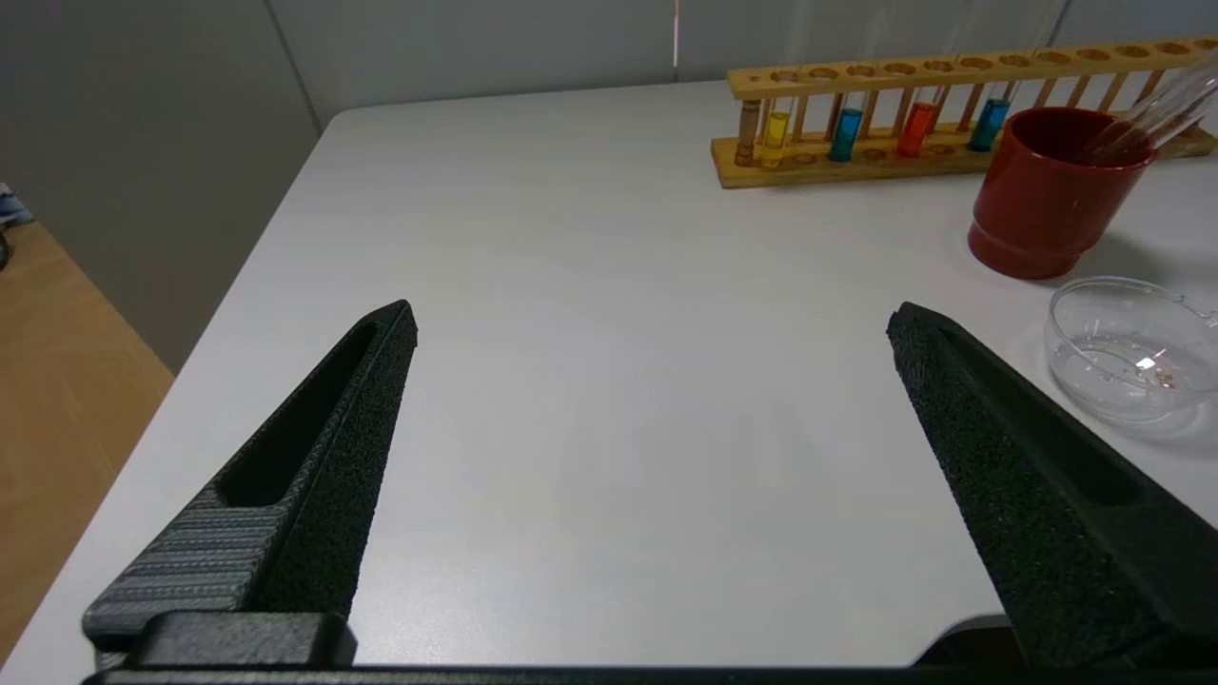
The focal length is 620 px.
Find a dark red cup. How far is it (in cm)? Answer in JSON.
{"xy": [1051, 198], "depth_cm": 37.6}
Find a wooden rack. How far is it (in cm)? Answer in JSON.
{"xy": [834, 79], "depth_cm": 45.5}
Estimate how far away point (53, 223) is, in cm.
78.9
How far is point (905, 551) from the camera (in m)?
0.295
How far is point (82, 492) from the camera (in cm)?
128.6
